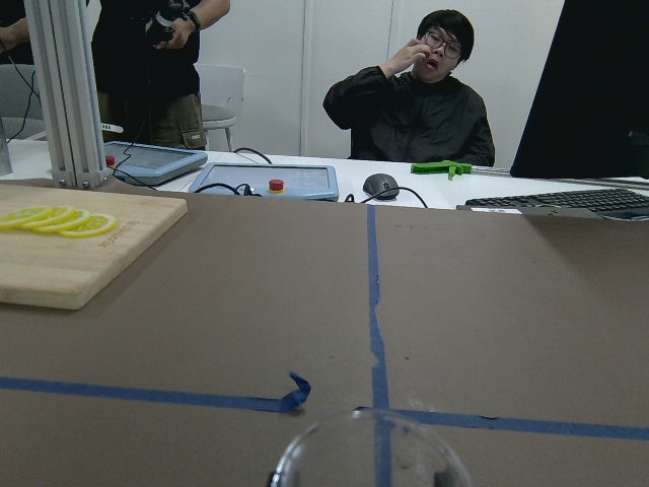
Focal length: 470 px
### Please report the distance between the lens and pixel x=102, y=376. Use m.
The depth is 0.306 m.

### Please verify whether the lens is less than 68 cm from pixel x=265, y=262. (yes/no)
yes

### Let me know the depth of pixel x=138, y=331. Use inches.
About 13.9 in from the camera.

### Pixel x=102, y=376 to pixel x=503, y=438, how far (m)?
I'd say 0.253 m.

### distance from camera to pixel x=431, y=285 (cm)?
Roughly 44.5 cm from the viewpoint.

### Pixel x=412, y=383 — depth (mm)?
It's 317 mm away.

